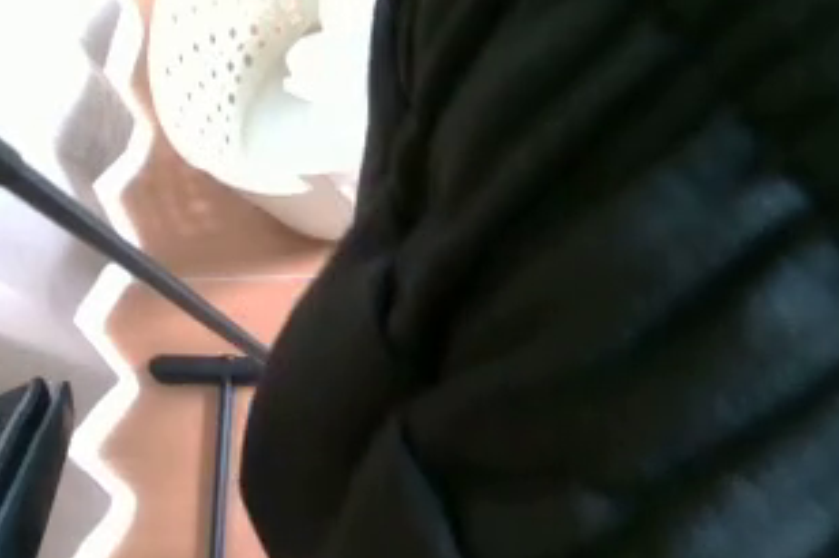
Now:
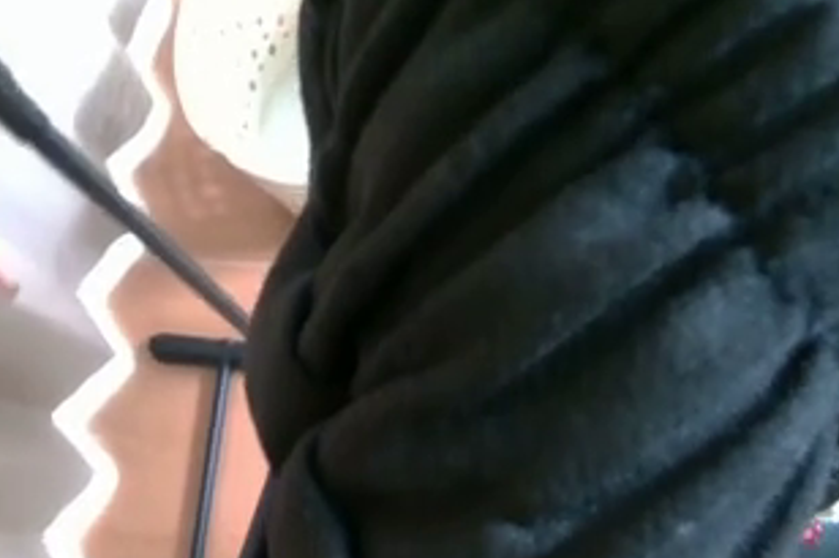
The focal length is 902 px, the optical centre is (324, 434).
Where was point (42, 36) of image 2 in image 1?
[15, 70]
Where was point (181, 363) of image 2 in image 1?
[183, 383]
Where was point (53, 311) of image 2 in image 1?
[52, 342]
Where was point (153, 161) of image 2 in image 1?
[139, 182]
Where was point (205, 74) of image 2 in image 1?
[183, 91]
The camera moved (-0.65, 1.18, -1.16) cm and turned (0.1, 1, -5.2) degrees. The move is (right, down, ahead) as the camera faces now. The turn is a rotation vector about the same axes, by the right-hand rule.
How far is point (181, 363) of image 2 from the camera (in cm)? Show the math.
Same point in image 1: (183, 383)
Lens distortion: small
With the camera's turn undone = (183, 383) rotated by (-0.1, -1, 5.2) degrees = (172, 371)
Shift in x = 172 - 181 = -9 px, too small to triangulate
Estimated depth ≈ 133.7 cm
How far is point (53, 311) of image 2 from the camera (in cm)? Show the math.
Same point in image 1: (52, 342)
Lens distortion: small
With the camera's turn undone = (52, 342) rotated by (-0.1, -1, 5.2) degrees = (44, 318)
Shift in x = 44 - 53 = -9 px, too small to triangulate
Estimated depth ≈ 120.0 cm
